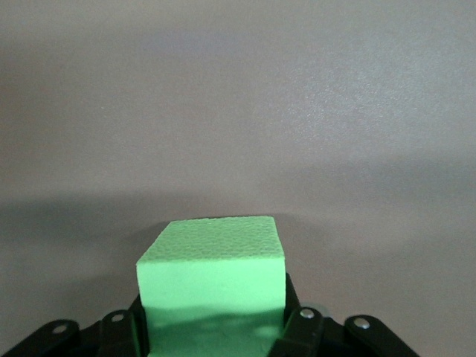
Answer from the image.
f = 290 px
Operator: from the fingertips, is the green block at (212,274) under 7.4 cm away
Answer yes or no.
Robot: Yes
